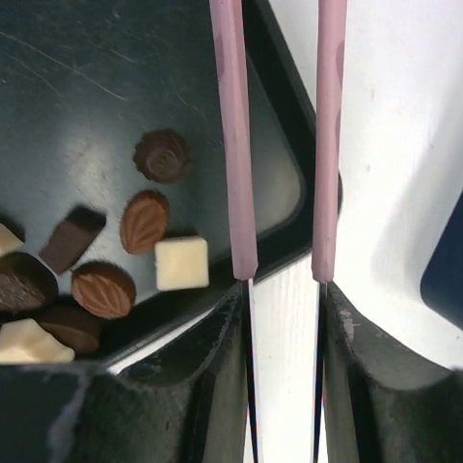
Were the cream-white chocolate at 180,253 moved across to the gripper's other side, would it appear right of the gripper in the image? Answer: Yes
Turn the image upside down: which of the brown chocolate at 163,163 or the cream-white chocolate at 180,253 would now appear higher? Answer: The cream-white chocolate
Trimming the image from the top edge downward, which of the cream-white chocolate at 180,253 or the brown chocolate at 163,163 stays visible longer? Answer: The cream-white chocolate
